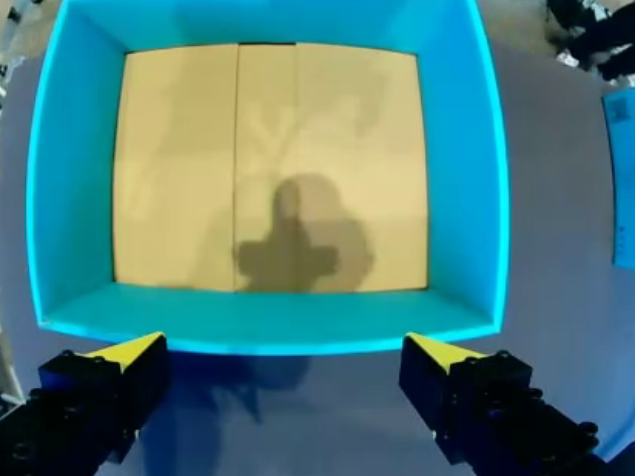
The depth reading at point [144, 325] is 9 inches.
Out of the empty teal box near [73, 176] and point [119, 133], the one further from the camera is point [119, 133].
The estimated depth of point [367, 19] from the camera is 11 inches.
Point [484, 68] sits 8 inches from the camera.
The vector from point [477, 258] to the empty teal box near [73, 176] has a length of 15 inches.
